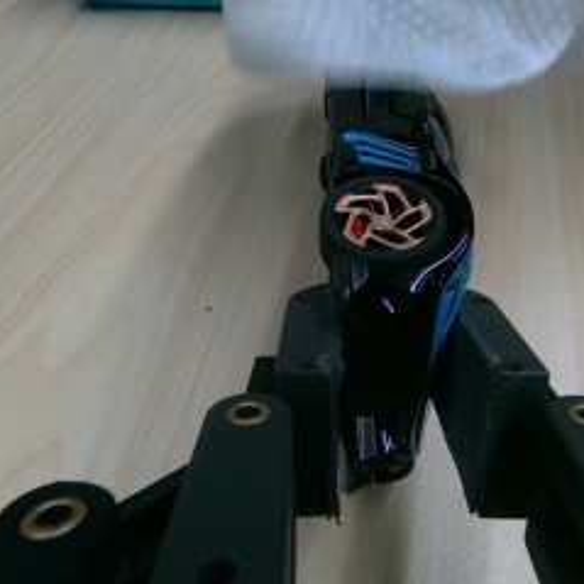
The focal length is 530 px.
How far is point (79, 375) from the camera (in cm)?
14.3
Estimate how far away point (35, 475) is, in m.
0.12
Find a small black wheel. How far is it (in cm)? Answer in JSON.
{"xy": [384, 216], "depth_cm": 7.7}
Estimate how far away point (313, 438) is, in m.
0.07
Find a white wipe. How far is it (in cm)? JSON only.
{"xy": [470, 45], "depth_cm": 12.8}
